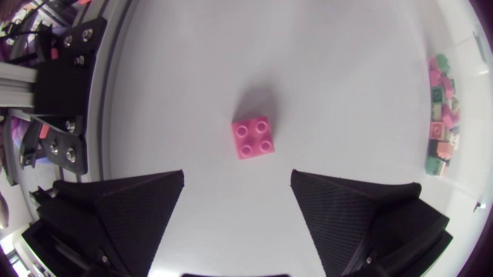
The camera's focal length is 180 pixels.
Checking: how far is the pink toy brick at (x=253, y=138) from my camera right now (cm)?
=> 14.2
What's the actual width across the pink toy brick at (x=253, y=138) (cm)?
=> 3.0
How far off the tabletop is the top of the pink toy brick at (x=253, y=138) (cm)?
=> 2.3
